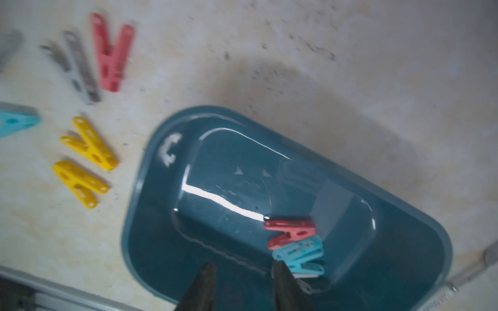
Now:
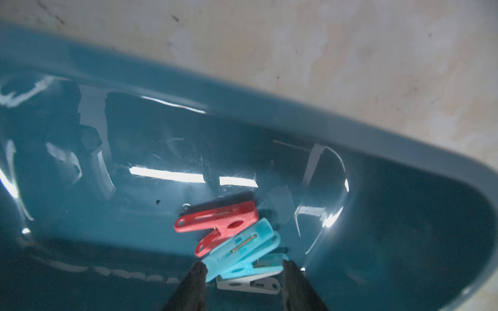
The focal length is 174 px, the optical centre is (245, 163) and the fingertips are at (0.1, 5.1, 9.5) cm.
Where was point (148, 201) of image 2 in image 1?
[251, 206]
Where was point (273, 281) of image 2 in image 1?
[308, 285]
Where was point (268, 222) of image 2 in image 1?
[319, 237]
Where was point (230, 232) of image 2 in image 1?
[297, 237]
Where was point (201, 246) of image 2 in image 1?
[271, 243]
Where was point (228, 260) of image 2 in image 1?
[288, 256]
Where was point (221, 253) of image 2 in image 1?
[286, 250]
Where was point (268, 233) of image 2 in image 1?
[318, 244]
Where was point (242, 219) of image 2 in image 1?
[306, 231]
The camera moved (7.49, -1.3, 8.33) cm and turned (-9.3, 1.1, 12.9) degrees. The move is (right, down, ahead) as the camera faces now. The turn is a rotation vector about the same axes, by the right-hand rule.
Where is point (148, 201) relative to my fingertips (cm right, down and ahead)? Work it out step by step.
Same point in image 1: (251, 206)
Lens distortion: small
Corrected for the turn = (251, 206) rotated by (9.3, -1.1, -12.9) degrees = (254, 175)
Disparity in x = 254 − 148 = 106 px
Pixels from centre = 254 − 245 = 9 px
Depth = (focal length × move right − pixels from centre × move ahead) ÷ disparity = (174 × 7.49 − 9 × 8.33) ÷ 106 = (1303.26 − 74.97) ÷ 106 = 1228.29 ÷ 106 = 11.6 cm
Right of the camera = (x − centre x) × depth ÷ focal length = (148 − 245) × 11.6 ÷ 174 = -6.5 cm
Down from the camera = (y − centre y) × depth ÷ focal length = (201 − 163) × 11.6 ÷ 174 = 2.5 cm
From the fingertips = (right, down, depth) − fingertips = (-6.5, 2.5, 11.6) − (0.1, 5.1, 9.5) = (-6.6, -2.6, 2.1) cm
Between the fingers? no
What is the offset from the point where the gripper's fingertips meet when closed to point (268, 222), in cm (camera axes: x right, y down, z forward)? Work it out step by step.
Same point in image 1: (319, 237)
Lens distortion: small
Corrected for the turn = (319, 237) rotated by (9.3, -1.1, -12.9) degrees = (323, 189)
Disparity in x = 323 − 268 = 55 px
Pixels from centre = 323 − 245 = 78 px
Depth = (focal length × move right − pixels from centre × move ahead) ÷ disparity = (174 × 7.49 − 78 × 8.33) ÷ 55 = (1303.26 − 649.74) ÷ 55 = 653.52 ÷ 55 = 11.9 cm
Right of the camera ≈ 1.6 cm
Down from the camera ≈ 3.7 cm
From the fingertips = (right, down, depth) − fingertips = (1.6, 3.7, 11.9) − (0.1, 5.1, 9.5) = (1.5, -1.4, 2.4) cm
Between the fingers? no
